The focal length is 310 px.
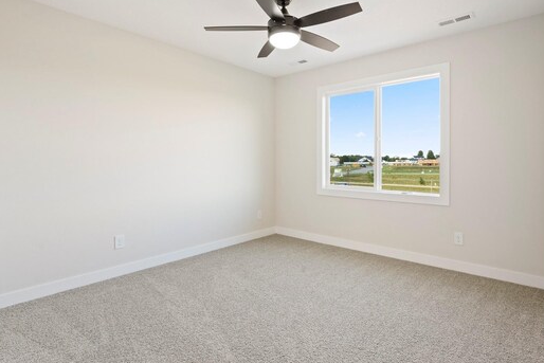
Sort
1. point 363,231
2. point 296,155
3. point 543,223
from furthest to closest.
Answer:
point 296,155 > point 363,231 > point 543,223

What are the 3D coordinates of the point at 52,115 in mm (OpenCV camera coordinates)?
(-1997, -602, 2942)

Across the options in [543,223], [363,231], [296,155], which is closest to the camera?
[543,223]

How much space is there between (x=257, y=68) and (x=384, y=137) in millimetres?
2082

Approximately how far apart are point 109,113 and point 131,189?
83 centimetres

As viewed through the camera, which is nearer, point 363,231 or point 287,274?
point 287,274

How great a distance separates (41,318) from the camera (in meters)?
2.53

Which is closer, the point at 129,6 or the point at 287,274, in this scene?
the point at 129,6

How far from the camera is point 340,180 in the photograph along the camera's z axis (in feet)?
15.0

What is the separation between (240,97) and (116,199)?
86.8 inches

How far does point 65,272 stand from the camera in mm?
3070

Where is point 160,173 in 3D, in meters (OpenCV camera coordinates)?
(-1.30, -0.10, 3.73)

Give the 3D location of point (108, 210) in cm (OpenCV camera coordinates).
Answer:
(-169, 29, 334)

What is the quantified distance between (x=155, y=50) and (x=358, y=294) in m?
3.38

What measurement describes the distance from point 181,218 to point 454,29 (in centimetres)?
371

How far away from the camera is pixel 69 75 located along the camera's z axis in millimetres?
3015

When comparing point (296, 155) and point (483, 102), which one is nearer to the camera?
point (483, 102)

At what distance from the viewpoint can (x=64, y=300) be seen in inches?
112

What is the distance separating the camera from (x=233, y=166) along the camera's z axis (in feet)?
14.9

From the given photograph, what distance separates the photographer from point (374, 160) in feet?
13.5

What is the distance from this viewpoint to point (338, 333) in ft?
7.30

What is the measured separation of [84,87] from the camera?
122 inches

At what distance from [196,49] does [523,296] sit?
4254 millimetres
